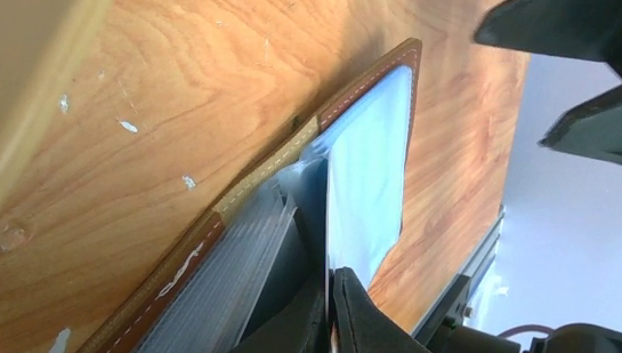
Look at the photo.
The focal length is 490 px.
**please estimate depth for the point at 539,201**
approximately 23.8 inches

**how far away is the point at 385,199 from the point at 233,207**
approximately 3.5 inches

**Order the point at 280,182 and the point at 411,194 by distance to the camera: which is closest?**
the point at 280,182

